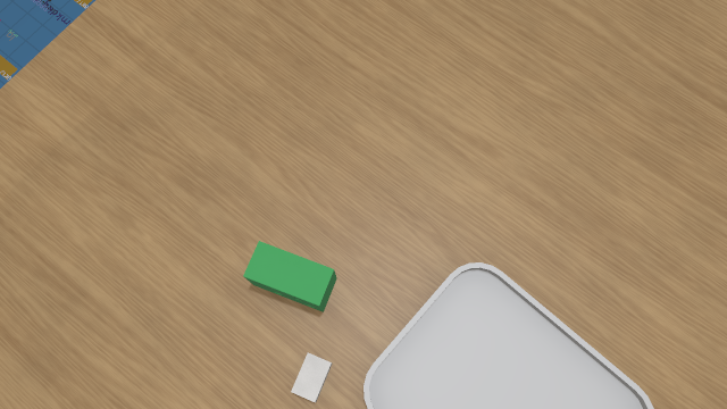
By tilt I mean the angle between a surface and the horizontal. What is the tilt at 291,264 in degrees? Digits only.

0

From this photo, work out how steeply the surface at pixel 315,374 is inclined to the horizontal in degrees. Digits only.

0

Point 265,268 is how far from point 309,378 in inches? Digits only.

4.1

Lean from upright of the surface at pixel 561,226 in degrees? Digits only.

90

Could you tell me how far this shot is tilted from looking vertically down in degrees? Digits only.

17

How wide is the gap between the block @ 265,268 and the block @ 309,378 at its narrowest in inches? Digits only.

1.5

